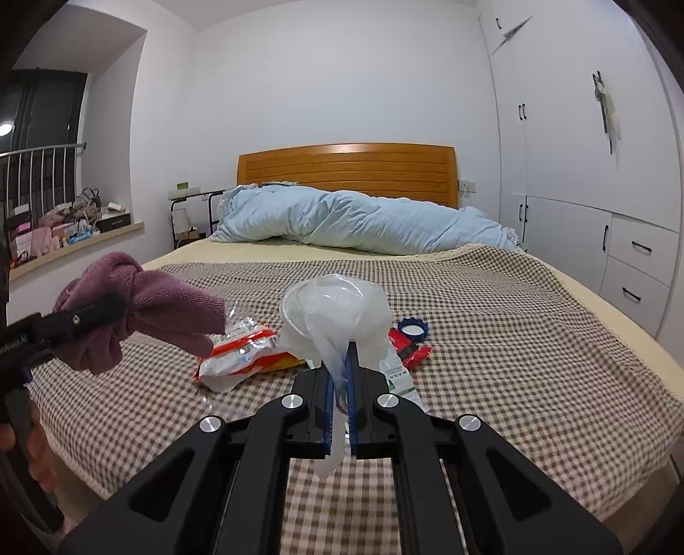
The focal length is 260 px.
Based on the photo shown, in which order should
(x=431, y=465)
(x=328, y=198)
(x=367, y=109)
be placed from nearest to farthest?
(x=431, y=465)
(x=328, y=198)
(x=367, y=109)

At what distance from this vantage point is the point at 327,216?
1028 mm

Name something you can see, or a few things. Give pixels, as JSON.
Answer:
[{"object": "crumpled clear plastic bag", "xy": [338, 314]}]

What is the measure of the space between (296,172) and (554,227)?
186.3 cm

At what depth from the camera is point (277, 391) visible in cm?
30.0

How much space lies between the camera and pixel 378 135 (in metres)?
1.816

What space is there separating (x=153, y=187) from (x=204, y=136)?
70.3 cm

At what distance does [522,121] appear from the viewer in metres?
1.270

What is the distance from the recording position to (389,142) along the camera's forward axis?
182.3 cm

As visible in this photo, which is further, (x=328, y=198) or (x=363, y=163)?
(x=363, y=163)

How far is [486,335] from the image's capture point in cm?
40.4

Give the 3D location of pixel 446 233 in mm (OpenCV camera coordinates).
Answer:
(376, -174, 872)

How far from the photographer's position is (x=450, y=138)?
5.742ft

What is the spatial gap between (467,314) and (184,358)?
501 mm

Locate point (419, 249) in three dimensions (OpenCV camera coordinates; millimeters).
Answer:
(276, -114, 887)

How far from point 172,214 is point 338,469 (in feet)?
7.114

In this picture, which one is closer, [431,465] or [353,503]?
[431,465]

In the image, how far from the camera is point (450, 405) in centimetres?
27.3
